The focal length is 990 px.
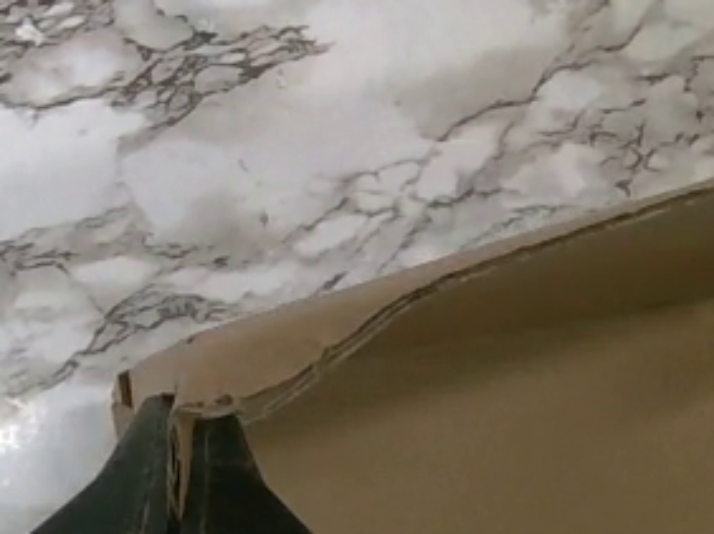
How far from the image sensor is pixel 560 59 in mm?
338

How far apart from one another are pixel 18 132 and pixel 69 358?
69 mm

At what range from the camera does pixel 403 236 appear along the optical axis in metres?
0.311

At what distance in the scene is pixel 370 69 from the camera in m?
0.320

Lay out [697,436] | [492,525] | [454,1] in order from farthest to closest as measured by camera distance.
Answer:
[454,1], [697,436], [492,525]

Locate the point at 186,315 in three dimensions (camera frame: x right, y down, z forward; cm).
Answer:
(-5.0, 1.4, 28.8)

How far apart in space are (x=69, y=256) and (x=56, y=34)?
69 millimetres

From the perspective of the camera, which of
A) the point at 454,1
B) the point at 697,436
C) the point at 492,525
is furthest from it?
the point at 454,1

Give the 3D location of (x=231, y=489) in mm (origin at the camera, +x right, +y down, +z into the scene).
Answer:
(-13, 24, 103)

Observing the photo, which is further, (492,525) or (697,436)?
(697,436)

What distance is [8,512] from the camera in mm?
264

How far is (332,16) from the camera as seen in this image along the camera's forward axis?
1.050 feet

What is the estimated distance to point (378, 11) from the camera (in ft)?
1.065

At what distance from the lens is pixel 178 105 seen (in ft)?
0.986

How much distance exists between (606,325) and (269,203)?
0.345 ft

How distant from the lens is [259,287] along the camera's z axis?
29.6 cm

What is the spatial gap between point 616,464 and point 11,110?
0.673 ft

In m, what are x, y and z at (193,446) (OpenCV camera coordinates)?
(-0.020, 0.022, 0.120)

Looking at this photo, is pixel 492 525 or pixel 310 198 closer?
pixel 492 525

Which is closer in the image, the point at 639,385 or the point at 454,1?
the point at 639,385

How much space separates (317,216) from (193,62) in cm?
6.1

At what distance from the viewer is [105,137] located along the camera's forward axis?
29.3 cm

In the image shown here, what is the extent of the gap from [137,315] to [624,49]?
185 millimetres
